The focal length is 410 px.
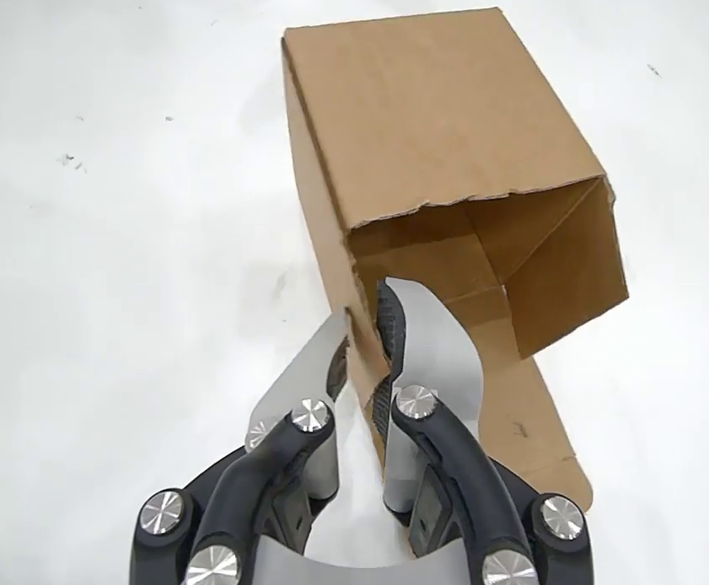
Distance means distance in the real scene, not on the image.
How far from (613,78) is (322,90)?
0.787 ft

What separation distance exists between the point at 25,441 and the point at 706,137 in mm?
392

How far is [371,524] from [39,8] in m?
0.360

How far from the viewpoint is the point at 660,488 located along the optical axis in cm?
15.4

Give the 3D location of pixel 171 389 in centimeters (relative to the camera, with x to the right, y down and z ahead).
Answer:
(-7.5, 4.0, 16.7)

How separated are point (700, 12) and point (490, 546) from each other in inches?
17.08

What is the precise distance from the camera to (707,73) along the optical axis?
259 mm

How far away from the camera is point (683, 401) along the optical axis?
0.554 feet

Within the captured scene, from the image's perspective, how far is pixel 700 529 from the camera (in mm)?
148

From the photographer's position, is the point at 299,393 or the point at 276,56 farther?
the point at 276,56

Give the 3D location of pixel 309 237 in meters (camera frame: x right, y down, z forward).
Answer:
(-0.024, -0.025, 0.197)

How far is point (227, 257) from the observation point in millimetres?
192

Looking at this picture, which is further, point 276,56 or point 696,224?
point 276,56

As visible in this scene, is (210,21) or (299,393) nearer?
(299,393)

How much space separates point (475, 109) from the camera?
0.372 feet

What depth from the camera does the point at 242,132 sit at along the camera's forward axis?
0.726 feet

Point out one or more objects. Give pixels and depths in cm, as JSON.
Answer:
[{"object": "carton", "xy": [446, 178], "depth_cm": 10.3}]

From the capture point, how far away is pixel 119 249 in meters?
0.192
